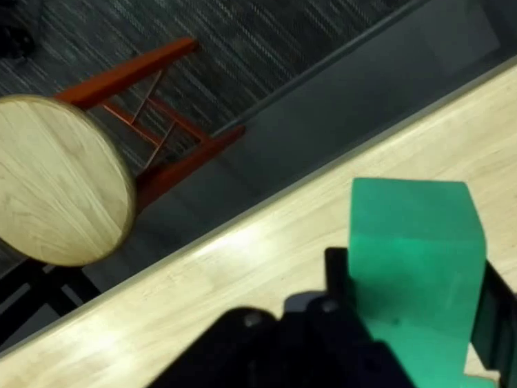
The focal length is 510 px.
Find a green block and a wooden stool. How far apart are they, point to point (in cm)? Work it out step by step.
Green block: pixel (416, 252), depth ≈ 14.1 cm
Wooden stool: pixel (48, 183), depth ≈ 92.2 cm
Offset across the image ≈ 52.0 cm
Depth offset = 92.2 - 14.1 = 78.1 cm
Straight-line distance = sqrt(offset across the image^2 + depth offset^2) = sqrt(52.0^2 + 78.1^2) = 93.8 cm
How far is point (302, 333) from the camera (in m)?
0.12
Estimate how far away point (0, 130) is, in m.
0.89
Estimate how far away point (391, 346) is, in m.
0.15
